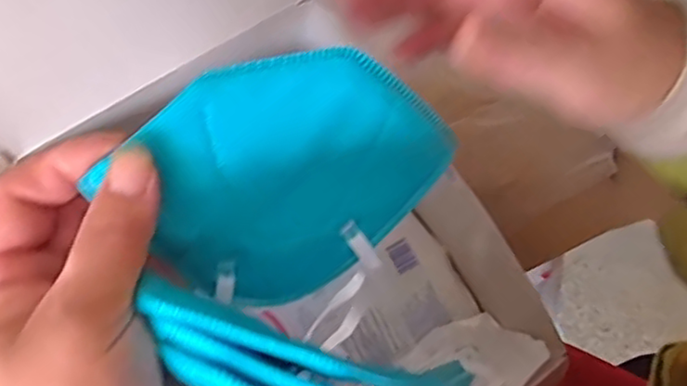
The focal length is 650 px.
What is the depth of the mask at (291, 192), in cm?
25.2
